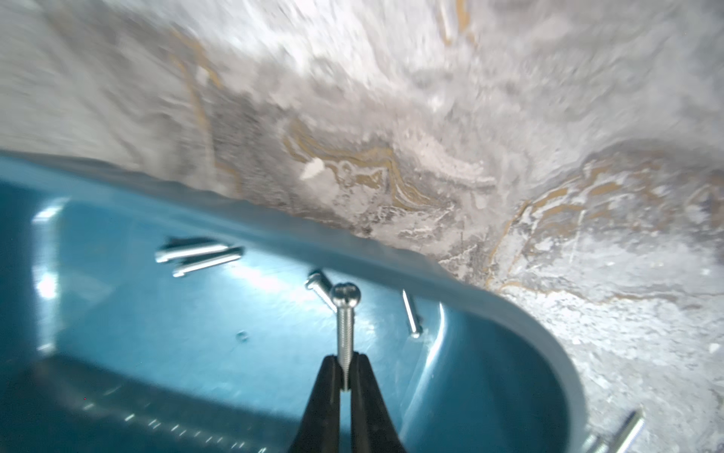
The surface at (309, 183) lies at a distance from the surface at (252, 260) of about 4.8 centimeters.
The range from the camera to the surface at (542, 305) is 13.7 centimeters.
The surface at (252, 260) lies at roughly 13.1 centimeters from the camera.
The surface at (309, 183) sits 12.5 centimeters from the camera.
